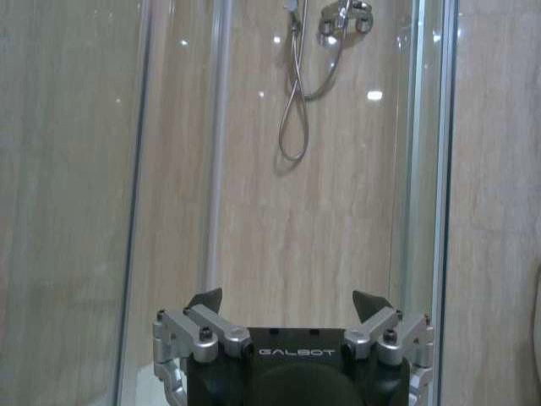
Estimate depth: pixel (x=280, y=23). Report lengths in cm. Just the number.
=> 113.5
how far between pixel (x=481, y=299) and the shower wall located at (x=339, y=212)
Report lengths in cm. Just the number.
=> 50.4
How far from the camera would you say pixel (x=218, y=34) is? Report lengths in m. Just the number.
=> 1.164
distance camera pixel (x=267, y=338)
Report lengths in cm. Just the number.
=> 14.7
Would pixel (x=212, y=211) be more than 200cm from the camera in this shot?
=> no
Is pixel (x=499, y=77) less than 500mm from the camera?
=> no
